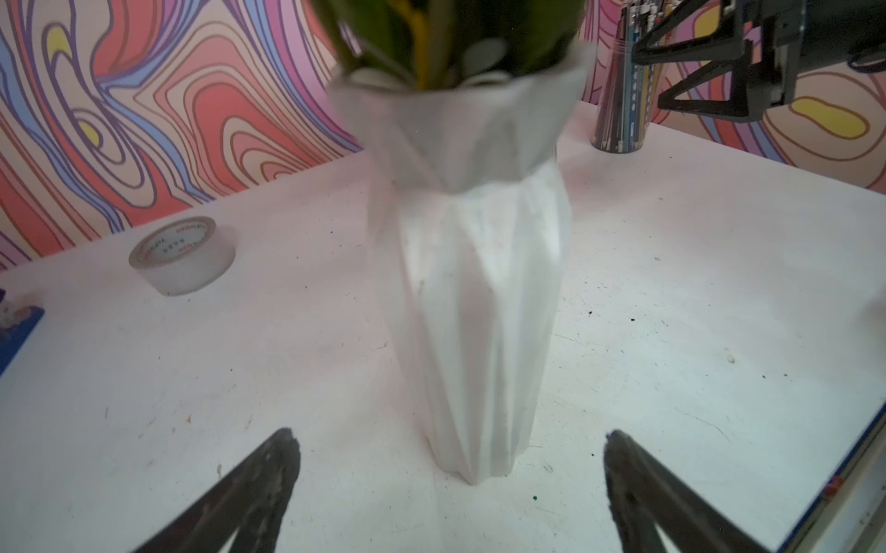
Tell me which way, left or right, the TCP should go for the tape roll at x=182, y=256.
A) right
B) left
B

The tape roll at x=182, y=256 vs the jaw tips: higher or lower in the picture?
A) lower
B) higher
B

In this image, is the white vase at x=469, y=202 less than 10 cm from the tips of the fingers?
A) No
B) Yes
B

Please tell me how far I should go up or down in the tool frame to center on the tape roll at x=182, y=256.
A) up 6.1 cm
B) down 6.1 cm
B

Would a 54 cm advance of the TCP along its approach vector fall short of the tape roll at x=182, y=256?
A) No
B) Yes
A

